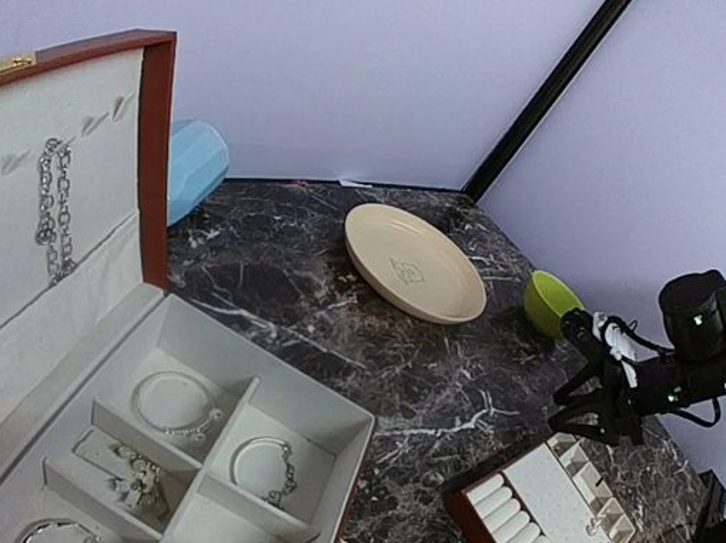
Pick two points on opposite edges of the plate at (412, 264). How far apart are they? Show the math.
Actual size ≈ 19.5 cm
Opposite edges: (347, 216), (478, 314)
Size in the image = √((478 − 347)² + (314 − 216)²) = 164 px
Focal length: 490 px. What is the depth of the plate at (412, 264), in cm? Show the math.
Distance = focal length × actual size ÷ size in the image = 490 × 19.5 ÷ 164 = 58.3 cm
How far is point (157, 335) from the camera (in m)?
0.339
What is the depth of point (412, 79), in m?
0.621
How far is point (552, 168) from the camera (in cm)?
85.0
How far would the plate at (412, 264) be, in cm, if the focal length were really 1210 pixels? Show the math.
Distance = focal length × actual size ÷ size in the image = 1210 × 19.5 ÷ 164 = 143.9 cm
